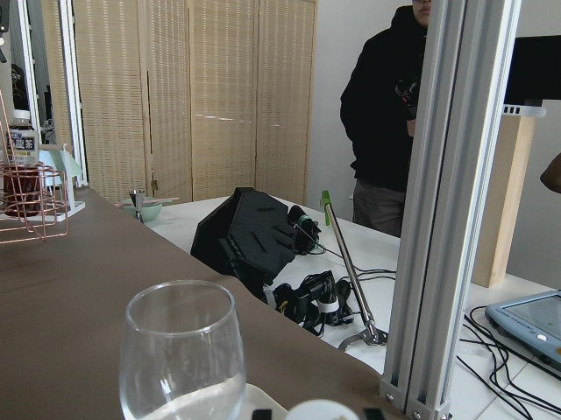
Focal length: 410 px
Quick one: how much further out is pixel column 177, row 94 than pixel column 187, row 269? Measure in m.

Pixel column 177, row 94 is 1.25 m farther back.

Pixel column 404, row 351 is less than 0.24 m from camera, true? Reply YES or NO.

NO.

For this image, determine the depth of pixel column 209, row 35. Measure in m.

It's roughly 2.09 m from the lens.

Could you estimate how far pixel column 153, row 125 is from the camera? Measure in m.

Maybe 1.81 m.

Pixel column 266, row 87 and pixel column 534, row 398: which of them is farther from the lens?

Pixel column 266, row 87 is further away.

Tell me the distance between pixel column 209, row 35 and pixel column 153, row 125. Measure in m.

Approximately 0.62 m.

Pixel column 177, row 94 is how far from pixel column 266, row 87? Measure in m.

~0.57 m

Taking depth into account, what's the distance between pixel column 404, row 351 and pixel column 187, row 269? Measure in m.

Straight line: 0.45 m.

